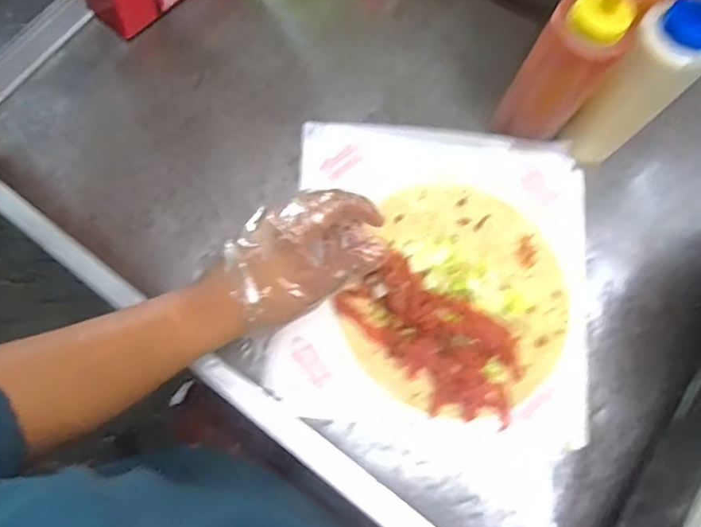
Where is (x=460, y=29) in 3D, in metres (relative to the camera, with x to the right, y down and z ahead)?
(0.119, -0.254, 0.604)

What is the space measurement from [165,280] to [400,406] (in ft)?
0.761

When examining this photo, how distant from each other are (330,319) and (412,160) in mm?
167

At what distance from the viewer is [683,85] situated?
0.431m

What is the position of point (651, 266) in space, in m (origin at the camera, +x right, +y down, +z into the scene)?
(0.280, 0.001, 0.548)

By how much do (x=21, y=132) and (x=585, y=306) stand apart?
0.560 m

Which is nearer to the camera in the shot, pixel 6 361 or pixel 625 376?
pixel 6 361

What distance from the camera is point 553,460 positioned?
1.630 feet

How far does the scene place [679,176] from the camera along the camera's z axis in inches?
22.43

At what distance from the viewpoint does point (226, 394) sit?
1.683 feet

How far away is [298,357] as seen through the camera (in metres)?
0.492

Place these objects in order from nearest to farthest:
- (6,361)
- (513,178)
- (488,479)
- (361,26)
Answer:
(6,361) < (488,479) < (513,178) < (361,26)

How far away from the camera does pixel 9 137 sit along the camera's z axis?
540 mm

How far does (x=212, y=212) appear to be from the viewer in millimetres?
530

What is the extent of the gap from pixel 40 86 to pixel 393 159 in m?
0.362

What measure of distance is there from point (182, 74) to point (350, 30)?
0.183 meters

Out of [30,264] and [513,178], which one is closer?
[513,178]

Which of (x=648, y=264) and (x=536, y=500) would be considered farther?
(x=648, y=264)

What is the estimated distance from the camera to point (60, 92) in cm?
55.2

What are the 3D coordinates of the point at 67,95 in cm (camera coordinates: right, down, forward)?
(-28.6, -16.9, 55.4)

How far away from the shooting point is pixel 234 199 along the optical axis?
0.533 m

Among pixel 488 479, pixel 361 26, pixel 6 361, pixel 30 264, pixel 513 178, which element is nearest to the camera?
pixel 6 361

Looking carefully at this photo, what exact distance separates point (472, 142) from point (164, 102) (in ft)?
1.009
